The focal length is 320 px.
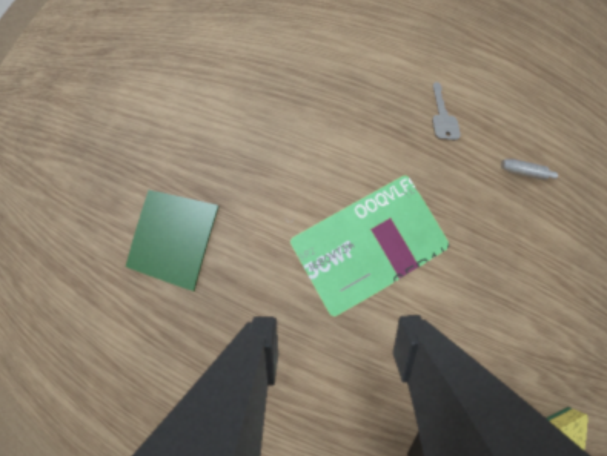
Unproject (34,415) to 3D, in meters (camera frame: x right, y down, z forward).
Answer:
(-0.253, 0.172, 0.183)

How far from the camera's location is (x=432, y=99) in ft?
0.675

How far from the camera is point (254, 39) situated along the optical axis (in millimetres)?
231

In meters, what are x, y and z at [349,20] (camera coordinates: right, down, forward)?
(0.039, -0.175, 0.227)

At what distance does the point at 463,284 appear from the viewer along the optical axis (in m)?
0.179

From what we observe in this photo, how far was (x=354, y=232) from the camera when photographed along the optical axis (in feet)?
0.626

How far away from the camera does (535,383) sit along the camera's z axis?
0.159 meters

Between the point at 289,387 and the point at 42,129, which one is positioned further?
the point at 42,129

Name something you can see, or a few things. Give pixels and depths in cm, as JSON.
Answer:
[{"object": "tile", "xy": [171, 238], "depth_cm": 19.9}, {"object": "plug", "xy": [527, 169], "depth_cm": 17.9}, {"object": "card", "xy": [369, 244], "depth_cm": 18.9}, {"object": "key", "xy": [443, 118], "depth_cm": 19.9}]

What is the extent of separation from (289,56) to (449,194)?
0.515ft

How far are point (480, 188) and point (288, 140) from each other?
0.438 feet

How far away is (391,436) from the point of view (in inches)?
6.44

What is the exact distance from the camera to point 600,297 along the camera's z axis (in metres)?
0.164

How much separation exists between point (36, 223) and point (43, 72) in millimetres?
205

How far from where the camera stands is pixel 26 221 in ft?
0.726

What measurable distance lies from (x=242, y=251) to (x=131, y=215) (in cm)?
9.1

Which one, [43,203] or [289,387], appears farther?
[43,203]
